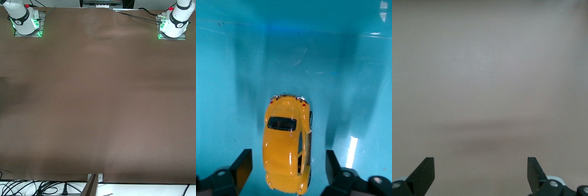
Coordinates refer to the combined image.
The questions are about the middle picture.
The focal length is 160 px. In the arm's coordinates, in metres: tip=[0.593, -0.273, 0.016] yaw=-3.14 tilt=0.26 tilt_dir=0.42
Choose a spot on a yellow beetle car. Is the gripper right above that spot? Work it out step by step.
Yellow beetle car: at (287, 143)
Going straight down, the gripper lands at: (289, 156)
Offset right in the image ≈ 0.005 m
Offset up in the image ≈ 0.027 m
Image right, in the arm's axes = (cos(yaw), sin(yaw)) = (cos(-3.14), sin(-3.14)) = (-1.000, -0.002)
Image up, in the arm's axes = (-sin(yaw), cos(yaw)) = (0.002, -1.000)
Move = offset right × image right + offset up × image up = 0.005 × (-1.000, -0.002) + 0.027 × (0.002, -1.000) = (-0.005, -0.027) m
Goal = tip + move = (0.593, -0.273) + (-0.005, -0.027) = (0.588, -0.300) m
Length of the move = √((-0.005)² + (-0.027)²) = 0.027 m
Lined up (within 0.02 m)? 0.027 ≥ 0.02, so no
